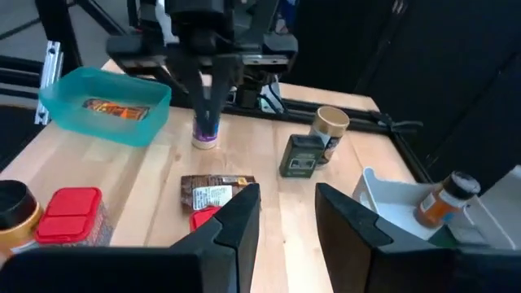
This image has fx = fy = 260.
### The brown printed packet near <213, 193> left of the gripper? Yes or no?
Yes

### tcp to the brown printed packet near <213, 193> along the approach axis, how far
Roughly 26.3cm ahead of the tips.

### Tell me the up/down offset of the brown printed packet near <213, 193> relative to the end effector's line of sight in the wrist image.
A correction of 15.4cm down.

